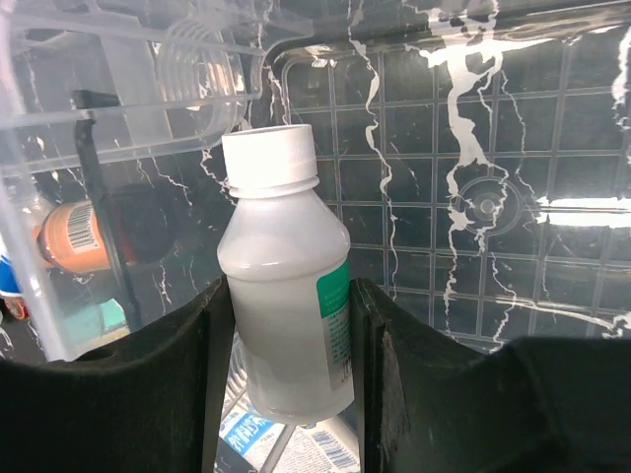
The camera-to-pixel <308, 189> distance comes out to 124 mm.
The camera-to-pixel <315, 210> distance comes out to 126 mm.
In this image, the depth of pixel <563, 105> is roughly 141 mm.
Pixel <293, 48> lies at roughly 171 mm from the camera.
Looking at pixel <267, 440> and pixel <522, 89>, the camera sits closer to pixel <522, 89>.
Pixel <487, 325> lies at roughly 182 mm from the camera.
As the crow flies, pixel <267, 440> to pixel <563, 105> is 242 mm.
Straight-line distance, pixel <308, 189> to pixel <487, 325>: 116 mm.
